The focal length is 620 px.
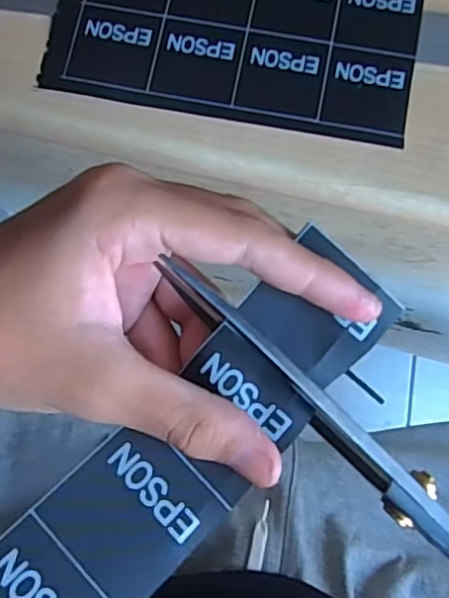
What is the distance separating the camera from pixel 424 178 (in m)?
0.274

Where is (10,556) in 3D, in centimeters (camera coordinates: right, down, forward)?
(-5.7, 6.9, 17.0)

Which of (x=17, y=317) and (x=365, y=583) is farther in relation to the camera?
(x=365, y=583)

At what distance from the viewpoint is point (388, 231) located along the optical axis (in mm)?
369

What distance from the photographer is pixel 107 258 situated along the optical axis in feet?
0.568

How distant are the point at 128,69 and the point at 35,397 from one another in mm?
176

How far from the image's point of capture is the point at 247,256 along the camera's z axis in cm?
17.4

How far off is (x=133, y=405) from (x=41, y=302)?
0.038 meters

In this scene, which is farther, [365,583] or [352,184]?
[365,583]

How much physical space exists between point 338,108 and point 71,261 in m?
0.166

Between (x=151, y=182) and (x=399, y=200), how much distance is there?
14.2 cm

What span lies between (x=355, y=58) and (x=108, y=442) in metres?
0.207

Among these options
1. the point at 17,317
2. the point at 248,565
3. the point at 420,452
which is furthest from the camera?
the point at 420,452

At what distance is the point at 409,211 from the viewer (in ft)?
0.904

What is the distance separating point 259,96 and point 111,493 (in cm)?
18.8

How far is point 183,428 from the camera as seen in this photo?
17.6 centimetres

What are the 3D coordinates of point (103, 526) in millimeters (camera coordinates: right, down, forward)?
(-34, 64, 178)

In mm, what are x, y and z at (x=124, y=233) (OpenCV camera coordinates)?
(-28, -18, 169)

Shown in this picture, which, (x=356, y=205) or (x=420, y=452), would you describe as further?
(x=420, y=452)

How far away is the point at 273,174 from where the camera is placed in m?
0.279

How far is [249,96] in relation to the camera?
0.283 meters

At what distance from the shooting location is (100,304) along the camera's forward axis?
177 mm

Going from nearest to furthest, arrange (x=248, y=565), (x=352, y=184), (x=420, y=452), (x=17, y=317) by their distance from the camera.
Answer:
(x=17, y=317) < (x=352, y=184) < (x=248, y=565) < (x=420, y=452)
